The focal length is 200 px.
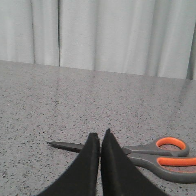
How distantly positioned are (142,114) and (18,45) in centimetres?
40.7

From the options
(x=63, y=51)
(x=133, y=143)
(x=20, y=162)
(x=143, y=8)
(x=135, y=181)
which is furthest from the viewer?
(x=63, y=51)

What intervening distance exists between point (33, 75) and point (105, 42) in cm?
24.2

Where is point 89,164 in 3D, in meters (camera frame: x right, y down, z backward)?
(-0.003, 0.026, -0.081)

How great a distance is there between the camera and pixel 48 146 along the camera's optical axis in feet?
0.858

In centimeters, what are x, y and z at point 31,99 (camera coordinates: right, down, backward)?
(-12.3, 0.3, -37.9)

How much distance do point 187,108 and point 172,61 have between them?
229 mm

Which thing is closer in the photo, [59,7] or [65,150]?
[65,150]

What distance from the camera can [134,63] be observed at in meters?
0.602

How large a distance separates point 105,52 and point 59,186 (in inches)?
22.87

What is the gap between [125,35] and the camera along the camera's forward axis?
57.7cm

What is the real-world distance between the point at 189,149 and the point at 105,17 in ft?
1.453

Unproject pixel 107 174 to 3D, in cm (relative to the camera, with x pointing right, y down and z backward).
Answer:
(0.4, 3.3, -8.8)

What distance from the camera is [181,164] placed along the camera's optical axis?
0.251 metres

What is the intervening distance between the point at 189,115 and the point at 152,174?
0.655ft

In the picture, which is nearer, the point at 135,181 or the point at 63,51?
the point at 135,181

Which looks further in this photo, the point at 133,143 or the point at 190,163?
the point at 133,143

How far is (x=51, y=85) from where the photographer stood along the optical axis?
0.458 metres

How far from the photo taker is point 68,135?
28.8cm

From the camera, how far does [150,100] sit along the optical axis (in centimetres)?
43.8

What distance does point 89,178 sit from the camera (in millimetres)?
72

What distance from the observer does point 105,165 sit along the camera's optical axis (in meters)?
0.093

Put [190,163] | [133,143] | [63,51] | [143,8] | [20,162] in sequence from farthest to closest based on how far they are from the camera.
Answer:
[63,51] → [143,8] → [133,143] → [190,163] → [20,162]
